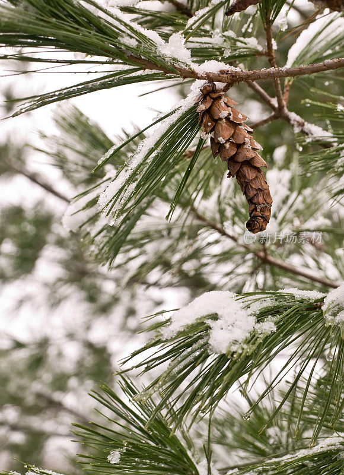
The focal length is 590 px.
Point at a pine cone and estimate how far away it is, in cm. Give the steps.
Position in the image: (236, 152)
Endpoints: (206, 84), (267, 224)
Size in pixels = √((267 − 206)² + (224 − 84)²) = 153 px
Physical size ≈ 12.0 cm
Distance from the camera = focal length × physical size ÷ size in pixels = 590 × 12.0 ÷ 153 = 46.3 cm
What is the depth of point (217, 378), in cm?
43.2
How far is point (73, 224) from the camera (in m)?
0.609
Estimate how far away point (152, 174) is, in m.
0.477
